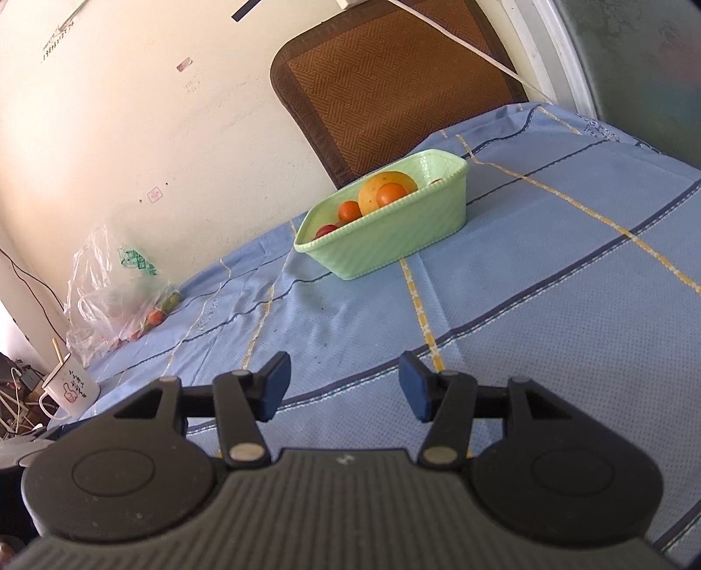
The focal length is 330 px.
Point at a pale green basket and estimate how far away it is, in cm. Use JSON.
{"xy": [432, 212], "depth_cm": 25.7}
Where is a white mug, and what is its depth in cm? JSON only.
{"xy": [79, 398], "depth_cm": 38.0}
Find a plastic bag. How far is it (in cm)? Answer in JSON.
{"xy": [120, 295], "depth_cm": 53.8}
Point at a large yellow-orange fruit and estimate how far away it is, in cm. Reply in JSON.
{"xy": [368, 190], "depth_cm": 30.9}
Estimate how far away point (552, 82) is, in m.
0.40
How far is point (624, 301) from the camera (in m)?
0.13
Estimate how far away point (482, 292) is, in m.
0.20
